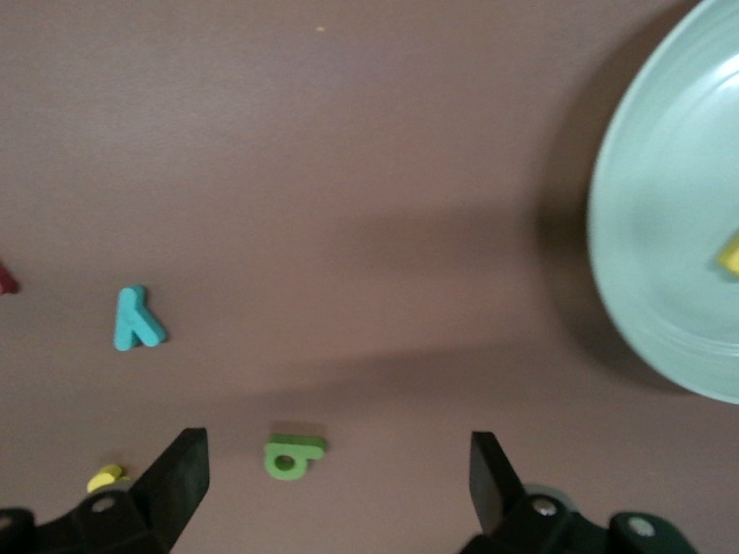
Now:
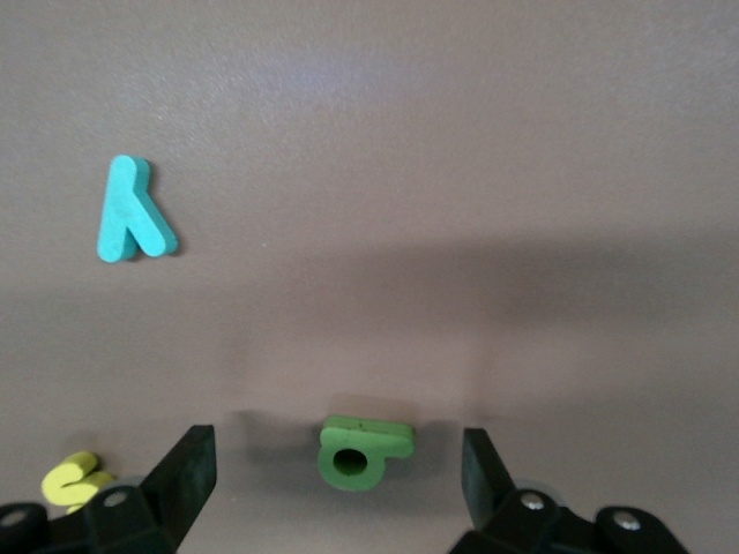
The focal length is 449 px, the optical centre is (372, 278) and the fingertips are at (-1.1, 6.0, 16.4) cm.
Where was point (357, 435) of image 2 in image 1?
[288, 446]
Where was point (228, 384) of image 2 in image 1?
[206, 418]
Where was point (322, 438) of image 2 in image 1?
[266, 449]
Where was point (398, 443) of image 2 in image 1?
[314, 450]
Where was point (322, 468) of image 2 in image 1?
[268, 467]
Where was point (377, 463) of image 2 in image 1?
[301, 463]
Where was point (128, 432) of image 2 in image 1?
[141, 451]
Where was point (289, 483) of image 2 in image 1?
[248, 476]
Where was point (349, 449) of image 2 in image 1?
[284, 455]
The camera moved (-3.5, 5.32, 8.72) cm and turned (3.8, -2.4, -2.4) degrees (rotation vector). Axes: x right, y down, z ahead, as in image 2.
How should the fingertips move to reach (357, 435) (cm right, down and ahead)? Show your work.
Match in image 1: (288, 446)
Lens distortion: small
With the camera's turn undone = (288, 446) rotated by (-3.8, 2.4, 2.4) degrees = (298, 476)
Parallax in x = 298 - 357 = -59 px
Pixels from centre = 298 - 372 = -74 px
Depth = (focal length * move right - pixels from centre * move ahead) / parallax = (449 * (-3.5) - (-74) * 8.72) / (-59) = (-1571.5 - (-645.28)) / (-59) = -926.22 / (-59) = 15.7 cm
Right of the camera = (x - centre x) * depth / focal length = (357 - 372) * 15.7 / 449 = -0.5 cm
Down from the camera = (y - centre y) * depth / focal length = (435 - 278) * 15.7 / 449 = 5.5 cm
Offset = (right, down, depth) - fingertips = (-0.5, 5.5, 15.7) - (-1.1, 6.0, 16.4) = (0.6, -0.5, -0.7) cm
Is that point where the fingertips would close? yes
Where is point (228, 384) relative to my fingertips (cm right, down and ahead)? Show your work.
Match in image 1: (206, 418)
Lens distortion: small
With the camera's turn undone = (206, 418) rotated by (-3.8, 2.4, 2.4) degrees = (217, 442)
Parallax in y = 442 - 384 = 58 px
Pixels from centre = 442 - 278 = 164 px
Depth = (focal length * move down - pixels from centre * move ahead) / parallax = (449 * 5.32 - 164 * 8.72) / 58 = (2388.68 - 1430.08) / 58 = 958.6 / 58 = 16.5 cm
Right of the camera = (x - centre x) * depth / focal length = (228 - 372) * 16.5 / 449 = -5.3 cm
Down from the camera = (y - centre y) * depth / focal length = (384 - 278) * 16.5 / 449 = 3.9 cm
Offset = (right, down, depth) - fingertips = (-5.3, 3.9, 16.5) - (-1.1, 6.0, 16.4) = (-4.2, -2.1, 0.1) cm
Is that point where the fingertips would close? no
